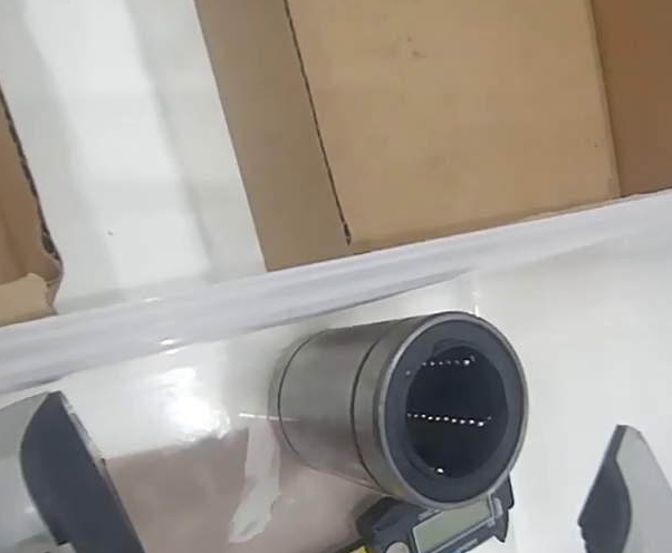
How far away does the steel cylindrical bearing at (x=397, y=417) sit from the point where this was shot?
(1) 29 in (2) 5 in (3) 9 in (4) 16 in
(2) 5 in
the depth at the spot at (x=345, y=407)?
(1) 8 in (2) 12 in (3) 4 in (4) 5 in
(4) 5 in
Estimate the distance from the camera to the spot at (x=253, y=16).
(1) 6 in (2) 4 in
(1) 6 in
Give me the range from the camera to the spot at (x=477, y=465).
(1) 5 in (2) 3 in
(1) 5 in
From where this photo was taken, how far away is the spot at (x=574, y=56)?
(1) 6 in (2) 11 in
(2) 11 in
